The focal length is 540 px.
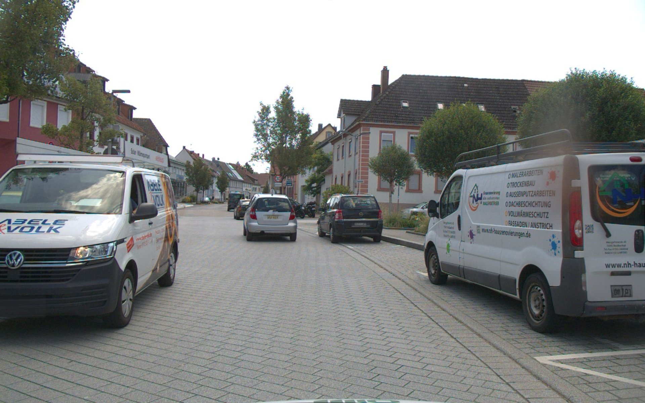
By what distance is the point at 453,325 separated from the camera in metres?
6.60

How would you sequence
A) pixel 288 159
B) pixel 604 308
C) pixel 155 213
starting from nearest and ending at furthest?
pixel 604 308 → pixel 155 213 → pixel 288 159

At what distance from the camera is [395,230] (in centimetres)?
2265

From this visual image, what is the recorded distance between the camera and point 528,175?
650 centimetres

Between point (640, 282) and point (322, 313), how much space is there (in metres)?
3.74

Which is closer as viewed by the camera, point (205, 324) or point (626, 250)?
point (626, 250)

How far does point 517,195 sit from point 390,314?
7.16 ft

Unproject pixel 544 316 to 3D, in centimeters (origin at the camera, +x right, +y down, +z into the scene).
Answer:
(249, 129, 623)

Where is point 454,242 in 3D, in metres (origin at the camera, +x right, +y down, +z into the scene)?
(2.04, 0.67, 8.71)

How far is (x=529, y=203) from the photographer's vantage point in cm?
641

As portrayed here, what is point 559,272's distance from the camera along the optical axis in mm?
5820

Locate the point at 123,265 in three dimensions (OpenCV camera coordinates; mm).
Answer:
(-2381, 744, 6333)

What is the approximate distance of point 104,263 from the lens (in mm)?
6181

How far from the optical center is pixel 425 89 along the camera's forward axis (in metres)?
45.4

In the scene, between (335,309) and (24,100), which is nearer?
(335,309)

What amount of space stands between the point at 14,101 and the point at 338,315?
783 centimetres

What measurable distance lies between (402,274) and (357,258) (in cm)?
322

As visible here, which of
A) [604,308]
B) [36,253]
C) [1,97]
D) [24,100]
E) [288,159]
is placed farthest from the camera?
[288,159]

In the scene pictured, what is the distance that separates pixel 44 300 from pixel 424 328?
169 inches

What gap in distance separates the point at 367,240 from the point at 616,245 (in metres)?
13.3

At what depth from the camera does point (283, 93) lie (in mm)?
44814

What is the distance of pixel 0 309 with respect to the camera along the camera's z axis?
5878 mm

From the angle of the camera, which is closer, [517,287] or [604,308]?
[604,308]
